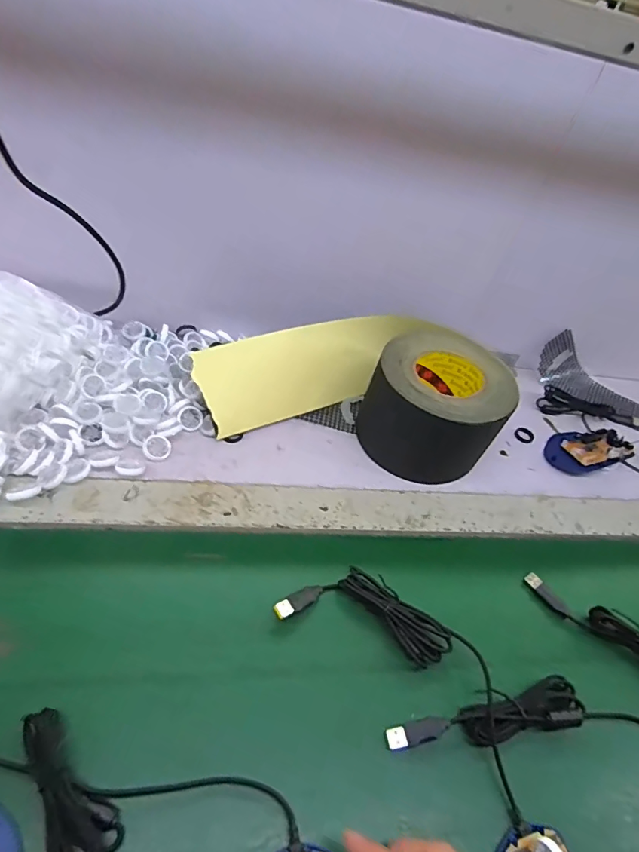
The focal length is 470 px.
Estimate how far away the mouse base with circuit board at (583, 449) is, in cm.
60.2
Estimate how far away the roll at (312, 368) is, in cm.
53.9
